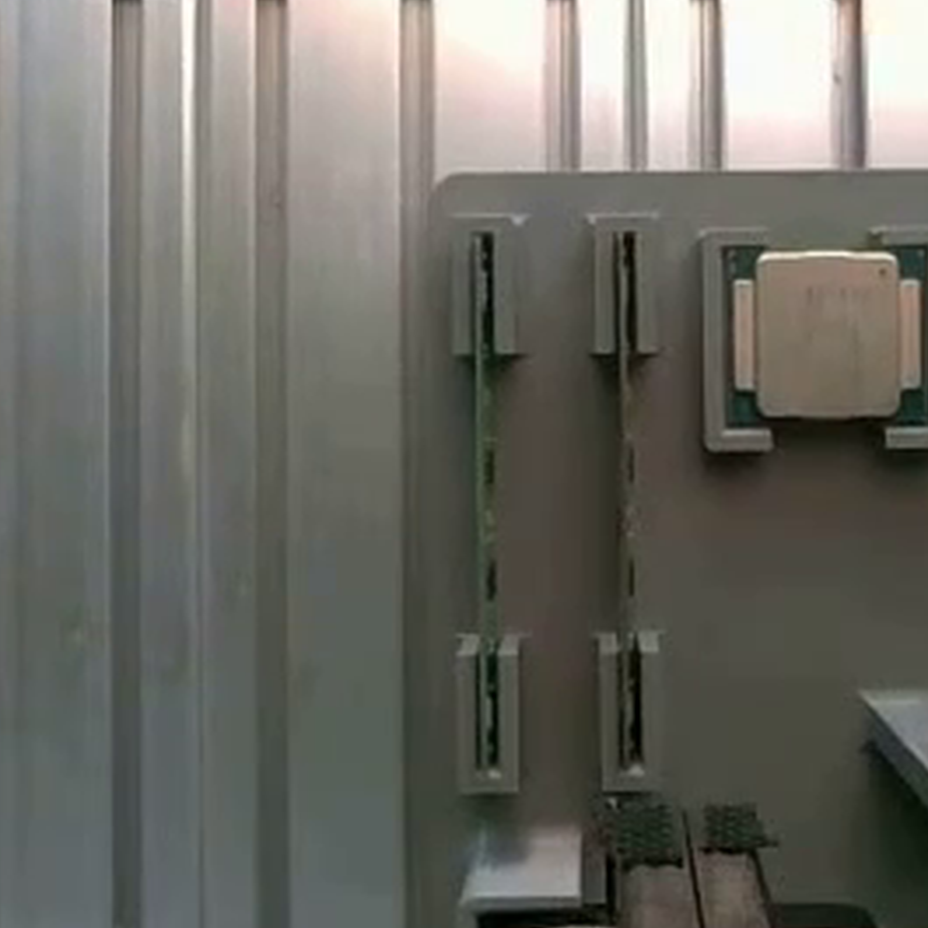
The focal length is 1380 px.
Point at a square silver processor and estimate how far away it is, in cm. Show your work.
Position in the image: (821, 334)
Edges: (737, 336), (905, 336)
Apparent size = 905 - 737 = 168 px
Physical size: about 4.4 cm
Depth = focal length * physical size / apparent size = 1380 * 4.4 / 168 = 36.1 cm
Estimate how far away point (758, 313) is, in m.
0.360
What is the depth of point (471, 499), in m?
0.372
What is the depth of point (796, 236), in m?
0.375
